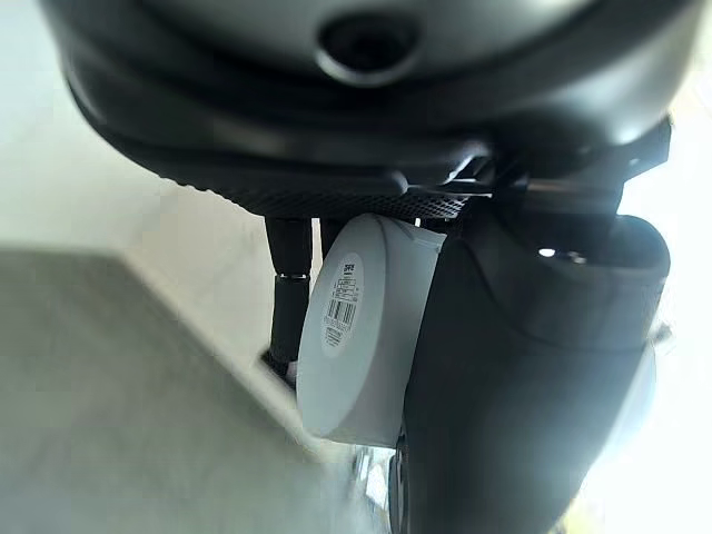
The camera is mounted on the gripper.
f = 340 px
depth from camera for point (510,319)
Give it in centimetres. Approx. 6.3 cm
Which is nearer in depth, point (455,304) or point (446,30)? Point (446,30)
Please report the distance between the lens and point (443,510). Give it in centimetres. Approx. 7.6 cm
